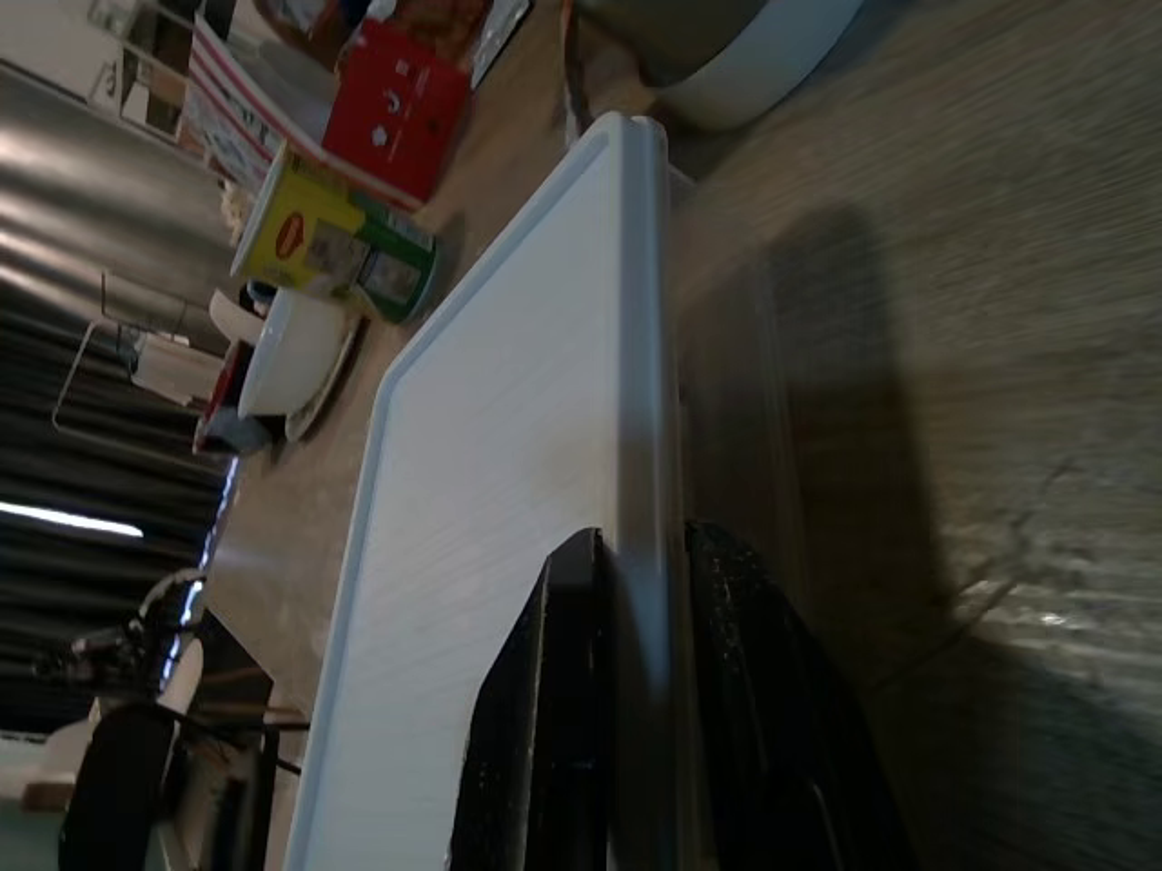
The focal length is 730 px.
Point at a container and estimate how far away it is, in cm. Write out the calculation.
Pixel: (320, 240)
Edge pixels: (254, 207), (427, 287)
Apparent size = √((427 - 254)² + (287 - 207)²) = 191 px
True size ≈ 10.9 cm
Distance from the camera = focal length × true size / apparent size = 730 × 10.9 / 191 = 41.7 cm
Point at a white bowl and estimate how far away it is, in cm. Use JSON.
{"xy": [296, 352], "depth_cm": 59.0}
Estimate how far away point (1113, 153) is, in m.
0.12
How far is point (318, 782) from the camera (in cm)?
22.0
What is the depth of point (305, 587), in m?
0.47
